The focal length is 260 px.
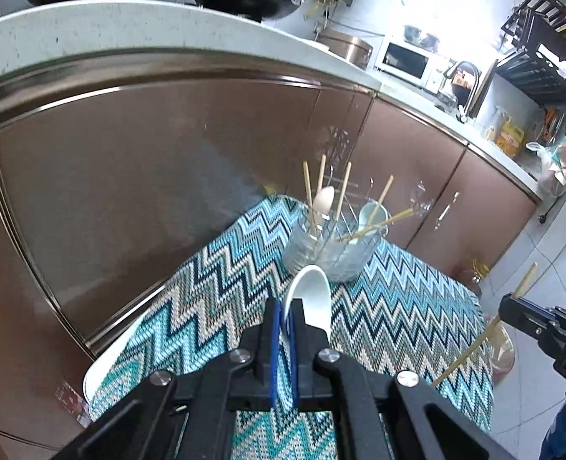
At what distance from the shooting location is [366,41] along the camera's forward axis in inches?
48.87

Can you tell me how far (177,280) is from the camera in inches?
13.17

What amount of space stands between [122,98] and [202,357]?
0.289 meters

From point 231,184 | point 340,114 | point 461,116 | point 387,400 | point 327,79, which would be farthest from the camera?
point 461,116

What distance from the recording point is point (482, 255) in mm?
952

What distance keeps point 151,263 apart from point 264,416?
0.253 m

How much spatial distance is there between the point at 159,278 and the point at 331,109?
0.571 meters

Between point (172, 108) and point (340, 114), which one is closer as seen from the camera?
point (172, 108)

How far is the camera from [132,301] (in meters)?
0.328

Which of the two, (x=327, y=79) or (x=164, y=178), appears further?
(x=327, y=79)

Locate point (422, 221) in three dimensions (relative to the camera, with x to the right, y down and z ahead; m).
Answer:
(0.654, -0.045, 1.077)

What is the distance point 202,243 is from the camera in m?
0.433

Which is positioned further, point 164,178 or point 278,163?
point 278,163

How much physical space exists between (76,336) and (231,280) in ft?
0.829

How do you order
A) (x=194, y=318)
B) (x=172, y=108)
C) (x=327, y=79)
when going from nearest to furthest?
(x=172, y=108)
(x=194, y=318)
(x=327, y=79)

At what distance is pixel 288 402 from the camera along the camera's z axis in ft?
0.826

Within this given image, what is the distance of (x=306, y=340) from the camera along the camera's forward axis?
89mm

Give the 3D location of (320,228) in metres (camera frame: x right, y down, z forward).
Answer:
(0.053, -0.002, 0.353)

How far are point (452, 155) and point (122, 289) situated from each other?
117.5 cm

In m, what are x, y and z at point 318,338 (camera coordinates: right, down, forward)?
(0.013, 0.041, 0.090)

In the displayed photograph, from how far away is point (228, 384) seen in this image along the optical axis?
0.213 feet

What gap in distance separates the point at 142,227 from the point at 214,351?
17.7 centimetres

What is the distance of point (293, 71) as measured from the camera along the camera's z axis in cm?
37.2
